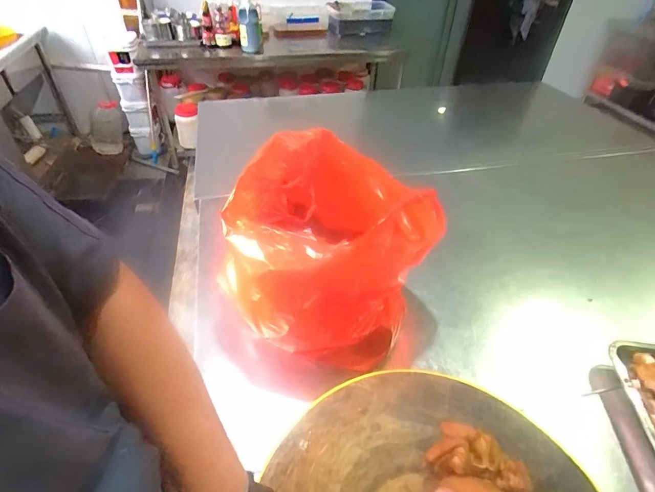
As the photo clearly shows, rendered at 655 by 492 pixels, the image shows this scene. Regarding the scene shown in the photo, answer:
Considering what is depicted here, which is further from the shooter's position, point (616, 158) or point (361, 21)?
point (361, 21)

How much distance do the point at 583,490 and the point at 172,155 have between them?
2.65 metres

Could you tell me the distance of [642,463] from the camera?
2.015ft

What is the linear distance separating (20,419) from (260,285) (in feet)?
1.41

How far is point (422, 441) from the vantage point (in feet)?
1.84

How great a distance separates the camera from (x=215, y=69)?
96.98 inches

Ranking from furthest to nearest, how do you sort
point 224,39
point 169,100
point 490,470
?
point 169,100
point 224,39
point 490,470

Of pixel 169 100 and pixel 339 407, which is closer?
pixel 339 407

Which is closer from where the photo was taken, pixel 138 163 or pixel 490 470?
pixel 490 470

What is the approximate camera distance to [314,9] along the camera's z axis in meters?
2.31

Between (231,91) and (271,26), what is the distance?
1.715ft

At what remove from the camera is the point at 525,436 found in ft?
1.84

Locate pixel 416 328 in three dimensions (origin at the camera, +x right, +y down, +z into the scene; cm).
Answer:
(19.1, 17.7, 81.5)

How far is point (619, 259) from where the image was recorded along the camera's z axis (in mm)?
936

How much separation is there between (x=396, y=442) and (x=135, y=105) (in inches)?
100.70

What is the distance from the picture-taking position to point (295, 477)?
522 mm

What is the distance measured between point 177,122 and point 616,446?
2530 millimetres

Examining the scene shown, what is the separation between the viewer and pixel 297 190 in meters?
0.83

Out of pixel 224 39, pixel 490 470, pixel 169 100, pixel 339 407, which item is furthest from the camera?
pixel 169 100

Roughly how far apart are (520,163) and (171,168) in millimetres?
2142

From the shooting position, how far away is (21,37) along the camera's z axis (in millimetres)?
2110

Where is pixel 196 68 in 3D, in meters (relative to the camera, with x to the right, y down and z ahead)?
(-0.859, -1.156, 2.475)

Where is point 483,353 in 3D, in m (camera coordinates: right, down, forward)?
(0.319, 0.219, 0.772)
